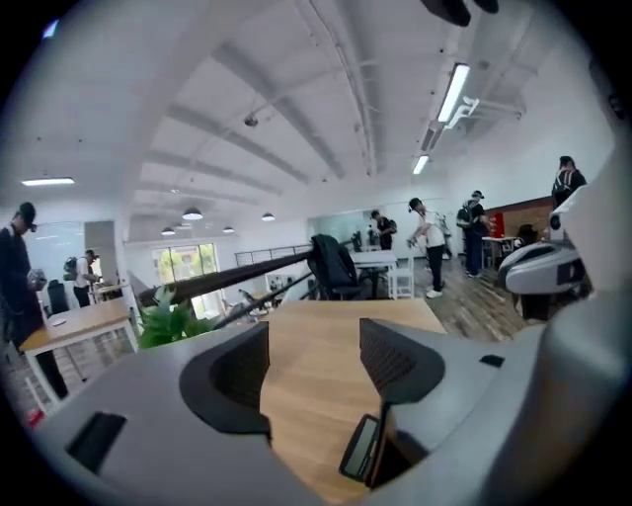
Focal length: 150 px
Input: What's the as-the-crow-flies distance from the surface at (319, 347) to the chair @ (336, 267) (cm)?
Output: roughly 106.8cm
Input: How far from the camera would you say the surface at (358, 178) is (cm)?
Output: roughly 547.4cm
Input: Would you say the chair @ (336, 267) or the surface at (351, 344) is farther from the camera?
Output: the chair @ (336, 267)
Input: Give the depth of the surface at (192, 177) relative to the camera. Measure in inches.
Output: roughly 143.7in
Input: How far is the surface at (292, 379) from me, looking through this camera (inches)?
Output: roughly 13.0in
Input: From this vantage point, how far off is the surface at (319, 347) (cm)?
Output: roughly 45.9cm
